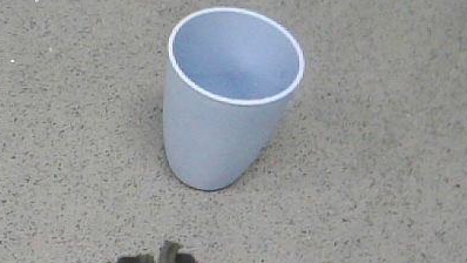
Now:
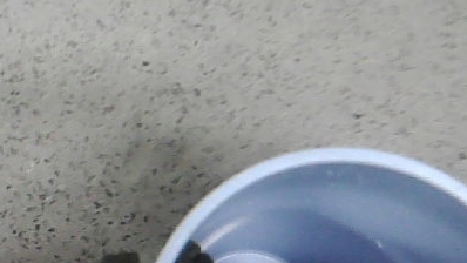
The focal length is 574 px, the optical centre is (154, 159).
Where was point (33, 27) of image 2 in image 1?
[104, 35]
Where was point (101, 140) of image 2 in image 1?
[138, 78]
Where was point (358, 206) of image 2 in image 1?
[245, 39]
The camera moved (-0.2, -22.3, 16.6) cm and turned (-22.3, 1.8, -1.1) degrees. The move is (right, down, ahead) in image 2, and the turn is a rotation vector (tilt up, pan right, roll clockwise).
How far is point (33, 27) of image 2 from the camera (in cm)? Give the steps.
Match in image 1: (104, 35)
Lens distortion: small
Without the rotation = (104, 35) rotated by (22.3, -1.8, 1.1) degrees = (80, -238)
Shift in y = -238 − 27 = -265 px
Pixels from centre = -238 − 159 = -397 px
Depth = (focal length × move down − pixels from centre × move ahead) / shift = (574 × (-22.3) − (-397) × 16.6) / (-265) = (-12800.2 − (-6590.2)) / (-265) = -6210 / (-265) = 23.4 cm
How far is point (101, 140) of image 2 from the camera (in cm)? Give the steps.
Match in image 1: (138, 78)
Lens distortion: small
Without the rotation = (138, 78) rotated by (22.3, -1.8, 1.1) degrees = (120, -178)
Shift in y = -178 − 140 = -318 px
Pixels from centre = -178 − 159 = -337 px
Depth = (focal length × move down − pixels from centre × move ahead) / shift = (574 × (-22.3) − (-337) × 16.6) / (-318) = (-12800.2 − (-5594.2)) / (-318) = -7206 / (-318) = 22.7 cm
